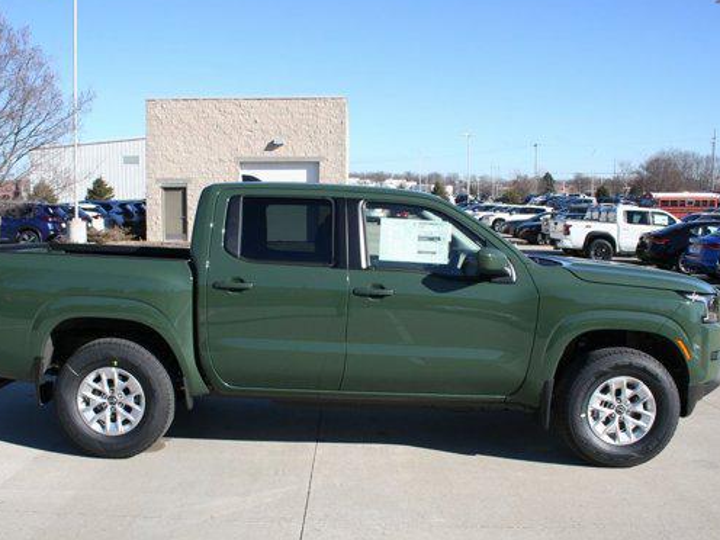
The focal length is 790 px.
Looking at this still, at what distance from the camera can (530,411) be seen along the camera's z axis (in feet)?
18.2

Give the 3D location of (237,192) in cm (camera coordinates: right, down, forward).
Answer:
(-85, -54, 545)

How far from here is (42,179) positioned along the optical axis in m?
16.2

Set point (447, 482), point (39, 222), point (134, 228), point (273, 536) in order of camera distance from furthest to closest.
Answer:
point (134, 228)
point (39, 222)
point (447, 482)
point (273, 536)

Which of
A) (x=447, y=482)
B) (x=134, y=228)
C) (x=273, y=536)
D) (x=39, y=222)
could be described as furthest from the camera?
(x=134, y=228)

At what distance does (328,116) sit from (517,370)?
2374 centimetres

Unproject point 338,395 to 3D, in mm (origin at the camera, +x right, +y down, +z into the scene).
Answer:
(-142, 845, 5318)

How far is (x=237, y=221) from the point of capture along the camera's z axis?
17.6 feet

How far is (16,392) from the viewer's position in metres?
7.08

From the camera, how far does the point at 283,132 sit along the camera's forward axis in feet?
92.4

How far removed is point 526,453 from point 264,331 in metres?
2.07

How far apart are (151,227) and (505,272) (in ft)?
82.6

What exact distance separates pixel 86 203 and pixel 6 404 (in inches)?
1224

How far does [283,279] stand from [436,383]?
122 centimetres

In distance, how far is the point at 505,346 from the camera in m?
5.21

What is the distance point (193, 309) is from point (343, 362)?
1056mm

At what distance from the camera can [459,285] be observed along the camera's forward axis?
17.1 feet

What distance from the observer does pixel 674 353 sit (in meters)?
5.41

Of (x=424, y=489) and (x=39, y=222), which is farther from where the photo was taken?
(x=39, y=222)

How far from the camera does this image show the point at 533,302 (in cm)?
520

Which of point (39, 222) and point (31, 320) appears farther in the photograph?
point (39, 222)

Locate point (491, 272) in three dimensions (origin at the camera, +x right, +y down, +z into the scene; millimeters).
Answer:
(842, 14, 5103)
